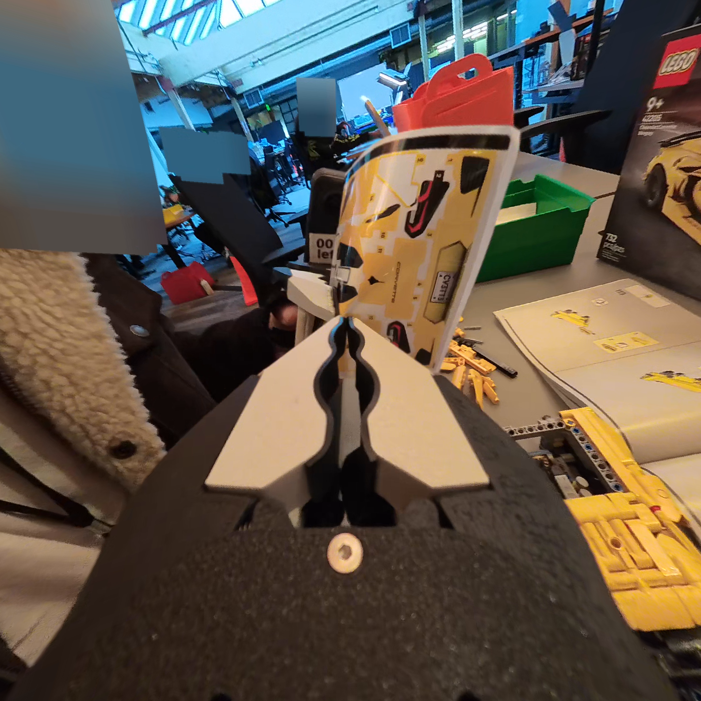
(1) In terms of distance to the camera, which is greater: the green bin near column 538, row 223 or the open instruction booklet near column 606, row 341?
Solution: The green bin
(2) Given the point at column 624, row 262 and the point at column 123, row 491, return the one farther from the camera.
Solution: The point at column 624, row 262
(3) Report the depth value at the point at column 16, row 299.
Solution: 5.6 inches
(4) Quick one: depth of the point at column 585, row 306?
Solution: 16.1 inches
(5) Does the gap between the lens and the point at column 215, row 242 exceed 110 inches? True or false?
Solution: True
(6) camera to the point at column 234, row 399 distance pls
Solution: 3.4 inches
(7) I'd like the distance from the camera to the point at column 686, row 125.
Solution: 12.9 inches
